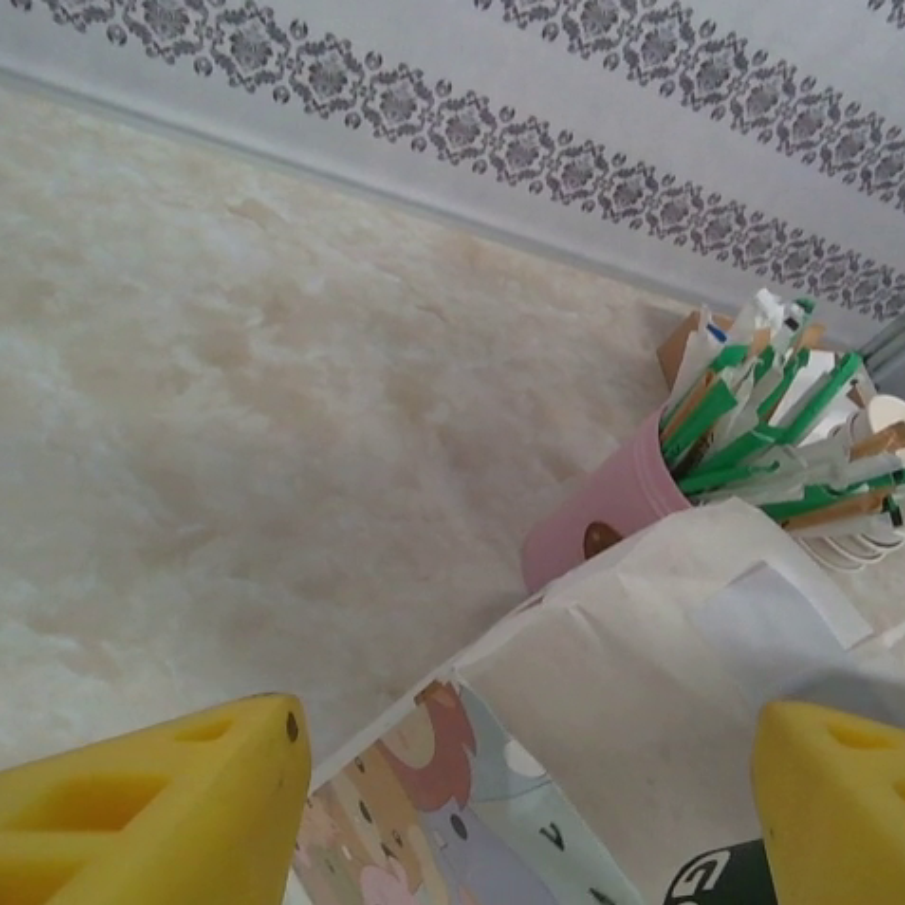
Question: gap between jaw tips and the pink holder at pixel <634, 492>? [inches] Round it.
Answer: 13 in

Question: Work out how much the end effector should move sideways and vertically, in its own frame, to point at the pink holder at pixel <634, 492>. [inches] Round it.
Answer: 2 in right and 5 in down

